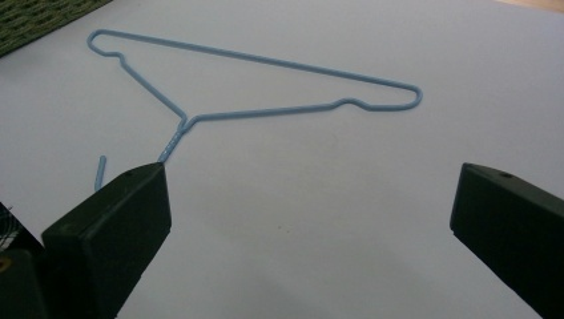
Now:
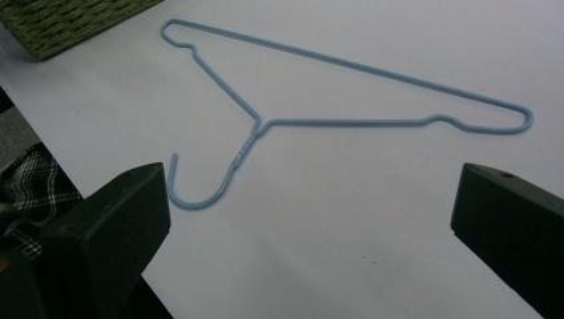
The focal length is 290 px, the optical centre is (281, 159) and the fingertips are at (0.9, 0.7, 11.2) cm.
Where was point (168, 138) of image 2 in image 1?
[96, 142]
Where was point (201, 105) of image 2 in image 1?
[129, 109]
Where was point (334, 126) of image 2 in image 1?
[254, 117]
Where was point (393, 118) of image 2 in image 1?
[306, 105]
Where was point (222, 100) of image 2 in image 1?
[150, 102]
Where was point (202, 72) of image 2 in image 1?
[130, 78]
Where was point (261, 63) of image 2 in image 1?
[187, 65]
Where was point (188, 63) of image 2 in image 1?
[116, 70]
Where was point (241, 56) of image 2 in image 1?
[168, 60]
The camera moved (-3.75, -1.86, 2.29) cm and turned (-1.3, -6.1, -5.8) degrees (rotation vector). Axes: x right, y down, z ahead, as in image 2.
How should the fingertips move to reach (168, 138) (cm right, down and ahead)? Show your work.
Match in image 1: (96, 142)
Lens distortion: small
Without the rotation = (96, 142) rotated by (1.3, 6.1, 5.8) degrees = (139, 121)
Shift in x = 139 - 168 = -29 px
Pixels from centre = 139 - 281 = -142 px
Depth = (focal length · move right - pixels from centre · move ahead) / shift = (290 · (-3.75) - (-142) · 2.29) / (-29) = (-1087.5 - (-325.18)) / (-29) = -762.32 / (-29) = 26.3 cm
Right of the camera = (x - centre x) · depth / focal length = (168 - 281) · 26.3 / 290 = -10.2 cm
Down from the camera = (y - centre y) · depth / focal length = (138 - 159) · 26.3 / 290 = -1.9 cm
From the fingertips = (right, down, depth) - fingertips = (-10.2, -1.9, 26.3) - (0.9, 0.7, 11.2) = (-11.1, -2.6, 15.1) cm
Would closing now pinch that exact spot? no
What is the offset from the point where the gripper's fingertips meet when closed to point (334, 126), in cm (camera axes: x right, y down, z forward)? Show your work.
Match in image 1: (254, 117)
Lens distortion: small
Without the rotation = (254, 117) rotated by (1.3, 6.1, 5.8) degrees = (290, 109)
Shift in x = 290 - 334 = -44 px
Pixels from centre = 290 - 281 = 9 px
Depth = (focal length · move right - pixels from centre · move ahead) / shift = (290 · (-3.75) - 9 · 2.29) / (-44) = (-1087.5 - 20.61) / (-44) = -1108.11 / (-44) = 25.2 cm
Right of the camera = (x - centre x) · depth / focal length = (334 - 281) · 25.2 / 290 = 4.6 cm
Down from the camera = (y - centre y) · depth / focal length = (126 - 159) · 25.2 / 290 = -2.9 cm
From the fingertips = (right, down, depth) - fingertips = (4.6, -2.9, 25.2) - (0.9, 0.7, 11.2) = (3.7, -3.6, 14.0) cm
Would closing now pinch that exact spot? no
